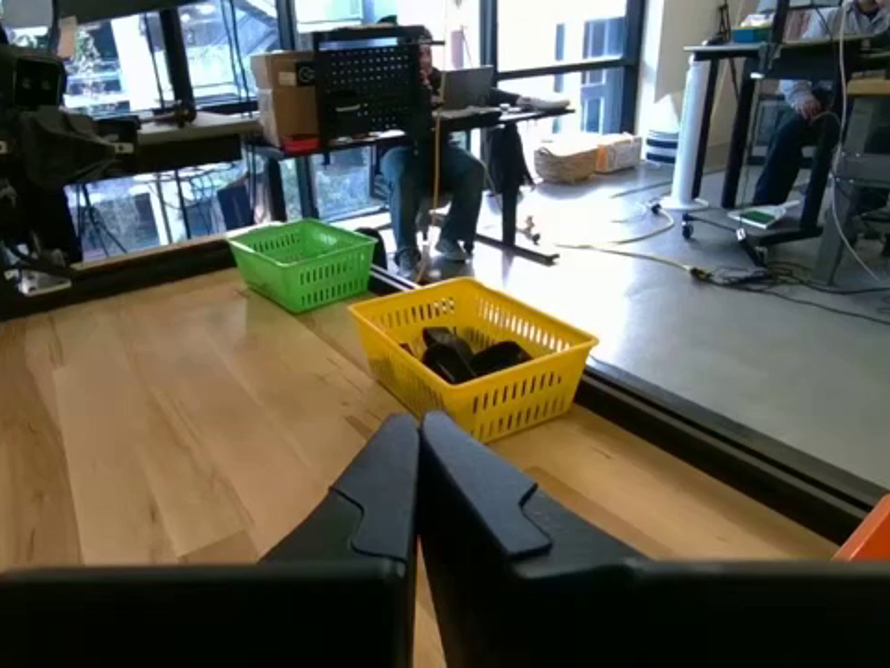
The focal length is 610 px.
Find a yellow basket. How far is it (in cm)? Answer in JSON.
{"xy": [510, 399], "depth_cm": 37.1}
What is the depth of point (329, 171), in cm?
350.5
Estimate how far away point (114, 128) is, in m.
0.589
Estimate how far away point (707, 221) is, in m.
3.407
